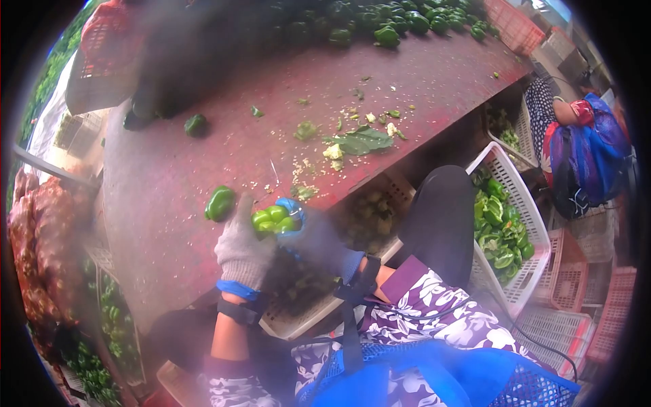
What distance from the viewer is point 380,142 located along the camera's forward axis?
407 mm

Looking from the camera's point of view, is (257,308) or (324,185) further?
(324,185)

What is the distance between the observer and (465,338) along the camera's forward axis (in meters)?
0.189

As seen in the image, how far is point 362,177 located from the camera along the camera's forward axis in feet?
1.349

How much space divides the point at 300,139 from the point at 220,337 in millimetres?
408

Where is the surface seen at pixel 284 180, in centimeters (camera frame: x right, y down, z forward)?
(-8.2, -7.0, 42.1)

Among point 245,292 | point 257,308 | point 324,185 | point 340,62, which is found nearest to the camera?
point 245,292

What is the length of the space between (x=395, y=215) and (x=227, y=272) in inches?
19.03

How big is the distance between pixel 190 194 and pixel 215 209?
111 mm

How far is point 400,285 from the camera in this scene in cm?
26.7

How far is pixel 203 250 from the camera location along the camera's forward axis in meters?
0.402

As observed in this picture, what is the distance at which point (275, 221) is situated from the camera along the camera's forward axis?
1.094 feet

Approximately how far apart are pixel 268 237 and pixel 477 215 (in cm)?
64.6

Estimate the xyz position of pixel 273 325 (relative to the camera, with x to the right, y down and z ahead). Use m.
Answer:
(-0.131, 0.286, 0.475)

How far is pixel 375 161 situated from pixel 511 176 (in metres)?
0.556

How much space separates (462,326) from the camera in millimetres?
212

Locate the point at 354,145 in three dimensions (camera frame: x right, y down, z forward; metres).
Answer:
(0.065, -0.147, 0.424)

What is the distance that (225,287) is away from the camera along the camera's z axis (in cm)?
28.0

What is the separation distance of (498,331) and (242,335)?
0.371 m

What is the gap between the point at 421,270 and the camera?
0.273 meters

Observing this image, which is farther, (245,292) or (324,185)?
(324,185)

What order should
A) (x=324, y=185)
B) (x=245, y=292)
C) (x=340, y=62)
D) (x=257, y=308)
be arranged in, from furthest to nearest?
(x=340, y=62)
(x=324, y=185)
(x=257, y=308)
(x=245, y=292)
